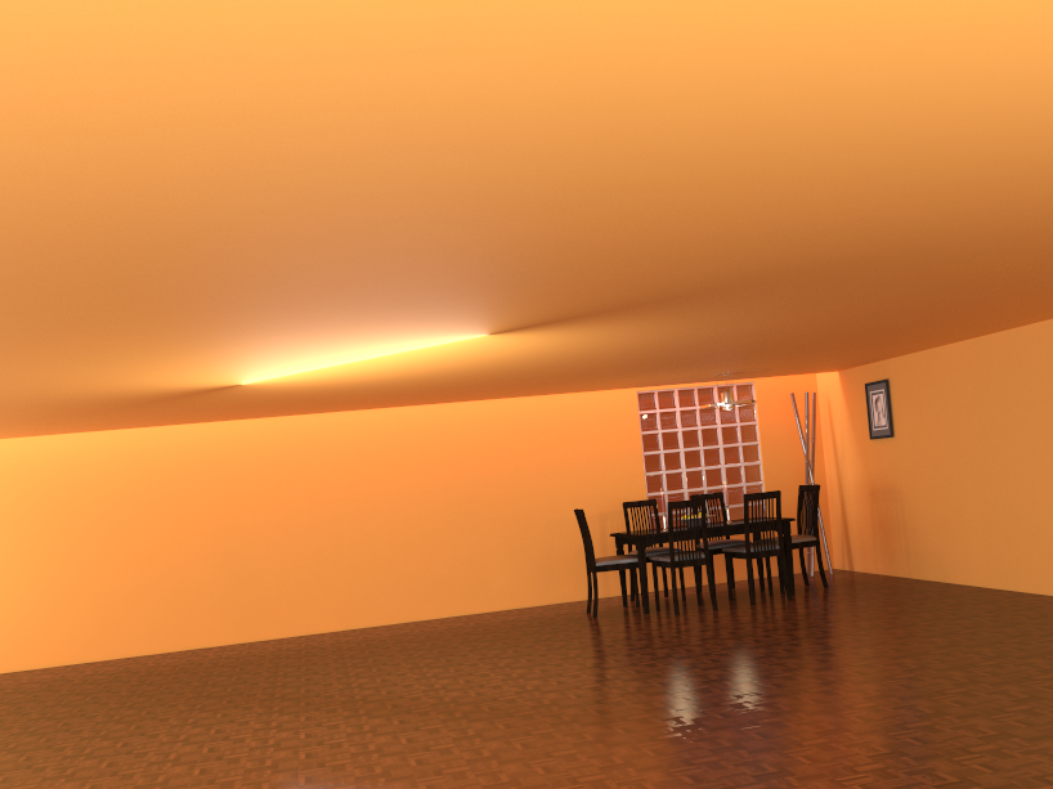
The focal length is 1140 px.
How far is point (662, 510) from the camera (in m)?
8.538
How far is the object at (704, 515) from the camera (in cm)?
870.4
